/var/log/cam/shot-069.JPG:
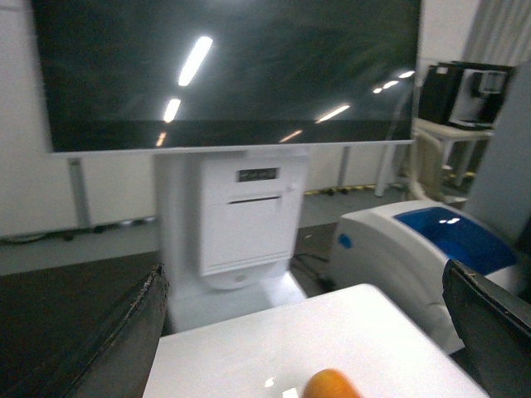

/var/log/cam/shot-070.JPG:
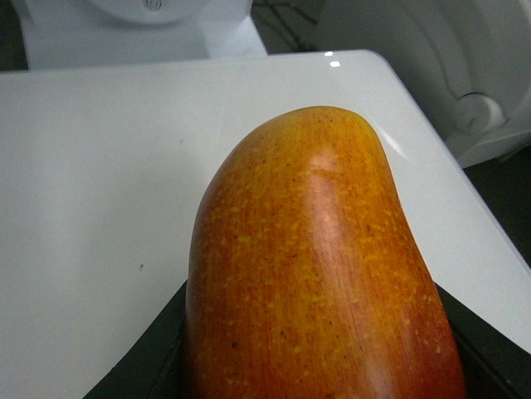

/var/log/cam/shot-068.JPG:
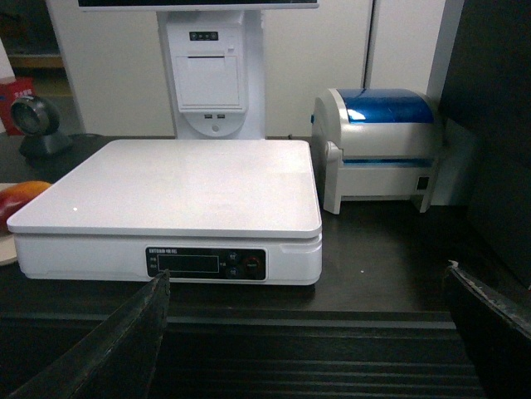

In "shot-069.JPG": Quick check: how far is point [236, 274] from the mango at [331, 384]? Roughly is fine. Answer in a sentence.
Measured in 3D, the distance from point [236, 274] to the mango at [331, 384] is 24 centimeters.
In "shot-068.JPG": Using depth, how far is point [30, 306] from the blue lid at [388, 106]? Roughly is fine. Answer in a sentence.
The direct distance between point [30, 306] and the blue lid at [388, 106] works out to 53 centimeters.
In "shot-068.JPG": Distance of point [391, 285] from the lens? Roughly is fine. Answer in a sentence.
Point [391, 285] has a depth from the camera of 41 centimeters.
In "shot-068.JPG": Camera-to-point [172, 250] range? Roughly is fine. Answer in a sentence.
The camera's distance to point [172, 250] comes out to 36 centimeters.
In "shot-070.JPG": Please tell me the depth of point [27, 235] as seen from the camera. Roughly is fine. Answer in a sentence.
The camera depth at point [27, 235] is 15 centimeters.
